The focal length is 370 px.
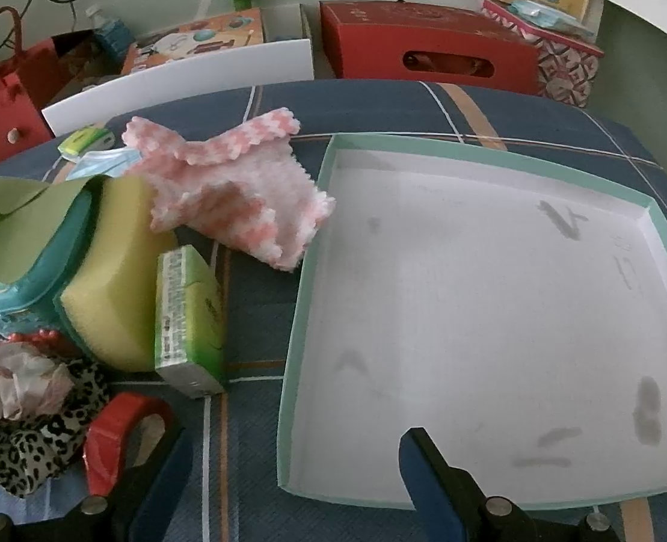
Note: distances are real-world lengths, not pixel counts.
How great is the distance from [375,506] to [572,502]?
0.105m

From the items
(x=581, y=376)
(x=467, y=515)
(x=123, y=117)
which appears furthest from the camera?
(x=123, y=117)

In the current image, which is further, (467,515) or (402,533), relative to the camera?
(402,533)

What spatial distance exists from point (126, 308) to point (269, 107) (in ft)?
0.944

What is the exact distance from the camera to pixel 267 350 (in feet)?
0.621

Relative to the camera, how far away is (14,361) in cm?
13.3

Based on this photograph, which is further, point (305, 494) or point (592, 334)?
point (592, 334)

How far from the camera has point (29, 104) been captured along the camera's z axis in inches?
14.91

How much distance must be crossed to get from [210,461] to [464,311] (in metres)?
0.157

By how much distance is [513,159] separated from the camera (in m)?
0.252

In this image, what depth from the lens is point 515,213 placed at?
9.86 inches

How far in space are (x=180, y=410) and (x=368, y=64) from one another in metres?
0.502

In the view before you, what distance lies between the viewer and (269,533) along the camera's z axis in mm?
132

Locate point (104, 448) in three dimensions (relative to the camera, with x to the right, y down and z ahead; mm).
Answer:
(-89, 66, 111)

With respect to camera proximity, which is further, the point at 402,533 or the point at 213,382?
the point at 213,382

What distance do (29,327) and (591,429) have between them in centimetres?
30.9

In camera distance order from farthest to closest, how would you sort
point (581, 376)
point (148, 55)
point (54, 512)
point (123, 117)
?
point (148, 55) → point (123, 117) → point (581, 376) → point (54, 512)

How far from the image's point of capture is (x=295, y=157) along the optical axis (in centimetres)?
29.0

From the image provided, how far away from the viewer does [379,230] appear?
0.777 feet

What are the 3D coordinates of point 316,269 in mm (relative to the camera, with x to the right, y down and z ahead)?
(-10, -1, 215)

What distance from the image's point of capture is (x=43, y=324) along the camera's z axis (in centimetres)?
14.3

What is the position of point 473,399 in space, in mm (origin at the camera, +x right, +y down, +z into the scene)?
(72, 61, 169)

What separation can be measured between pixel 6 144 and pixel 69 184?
509 mm
